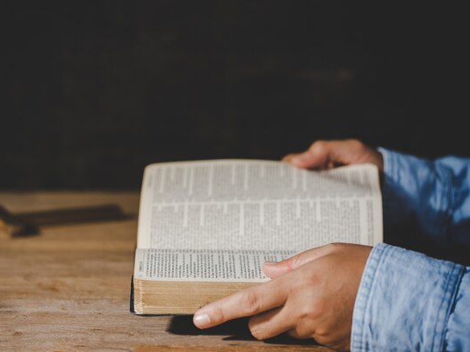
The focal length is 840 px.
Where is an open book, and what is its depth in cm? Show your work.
Location: (240, 225)
Endpoints: (136, 255), (379, 186)
Apparent size = sqrt((379 - 136)**2 + (255 - 186)**2) = 253 px
Actual size ~ 21.5 cm
Distance = focal length * actual size / apparent size = 840 * 21.5 / 253 = 71.4 cm
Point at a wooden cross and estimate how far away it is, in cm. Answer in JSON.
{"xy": [39, 219], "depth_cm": 87.6}
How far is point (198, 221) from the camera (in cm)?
72.8
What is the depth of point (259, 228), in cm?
71.7
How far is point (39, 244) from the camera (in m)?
0.822
